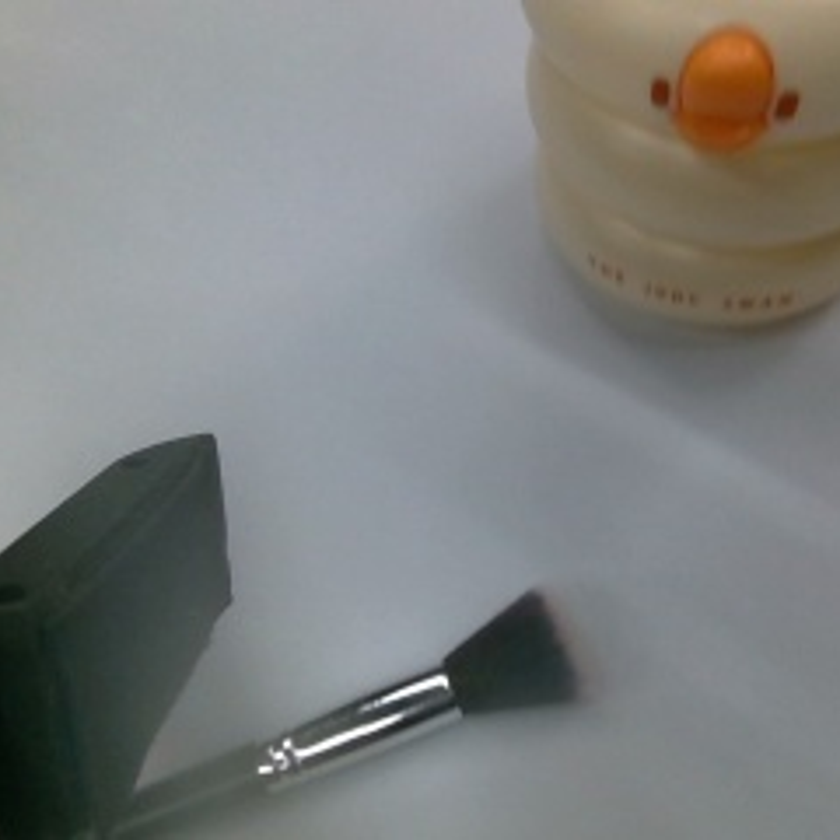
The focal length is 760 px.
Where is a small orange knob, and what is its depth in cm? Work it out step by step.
Position in the image: (726, 78)
Edge pixels: (677, 89), (771, 89)
Apparent size = 771 - 677 = 94 px
Actual size: about 1.6 cm
Distance = focal length * actual size / apparent size = 760 * 1.6 / 94 = 12.9 cm
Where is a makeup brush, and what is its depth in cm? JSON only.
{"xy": [505, 673], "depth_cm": 16.7}
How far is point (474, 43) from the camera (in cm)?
28.0
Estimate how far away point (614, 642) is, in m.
0.179
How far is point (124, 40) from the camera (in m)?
0.308
